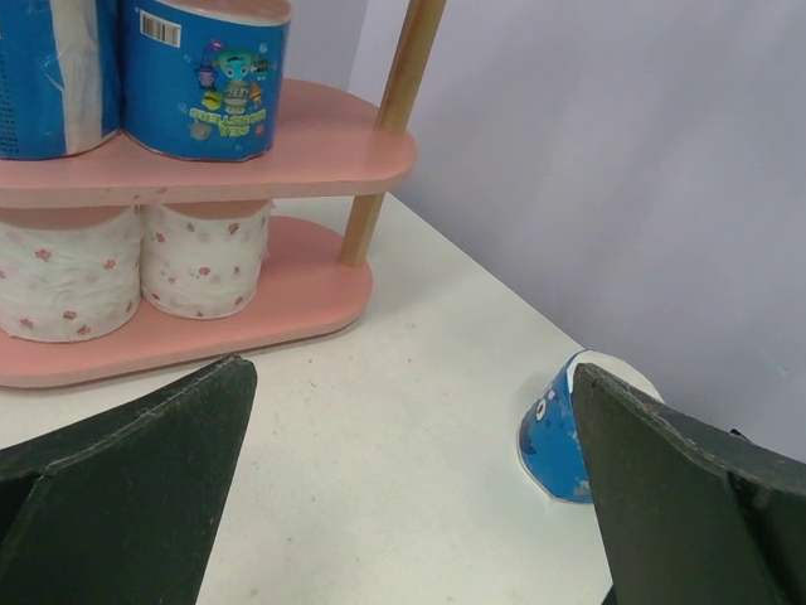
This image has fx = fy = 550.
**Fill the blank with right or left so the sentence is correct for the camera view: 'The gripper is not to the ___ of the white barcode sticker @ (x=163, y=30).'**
left

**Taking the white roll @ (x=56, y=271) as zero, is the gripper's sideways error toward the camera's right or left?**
right

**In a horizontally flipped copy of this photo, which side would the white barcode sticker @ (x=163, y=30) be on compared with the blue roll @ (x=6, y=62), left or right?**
left

